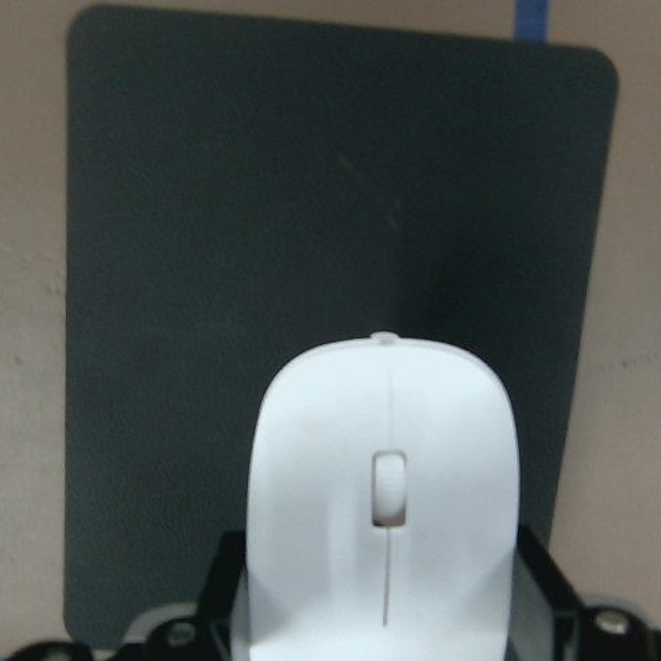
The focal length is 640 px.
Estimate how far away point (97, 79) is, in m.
0.190
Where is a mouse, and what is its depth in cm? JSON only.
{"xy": [382, 526], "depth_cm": 13.9}
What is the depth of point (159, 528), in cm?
21.6
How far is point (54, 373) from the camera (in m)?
0.207
